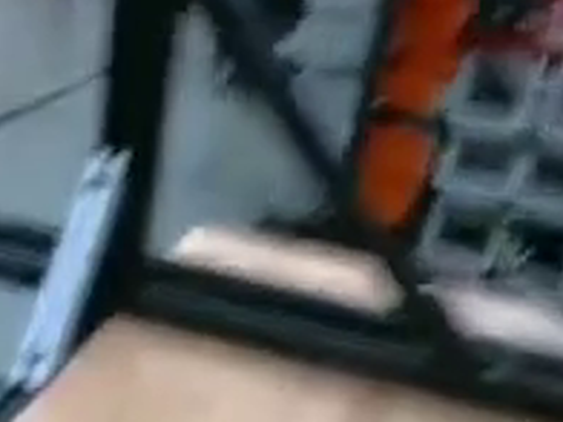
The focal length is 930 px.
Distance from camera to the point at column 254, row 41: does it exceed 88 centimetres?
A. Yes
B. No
B
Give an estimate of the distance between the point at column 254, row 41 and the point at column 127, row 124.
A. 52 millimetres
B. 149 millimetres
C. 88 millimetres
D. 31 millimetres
C
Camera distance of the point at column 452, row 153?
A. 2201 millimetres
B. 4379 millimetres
A
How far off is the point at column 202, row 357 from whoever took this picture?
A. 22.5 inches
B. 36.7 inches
A
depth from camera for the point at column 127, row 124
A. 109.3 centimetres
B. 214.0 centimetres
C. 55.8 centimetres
C
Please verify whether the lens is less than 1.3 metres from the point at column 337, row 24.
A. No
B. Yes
A
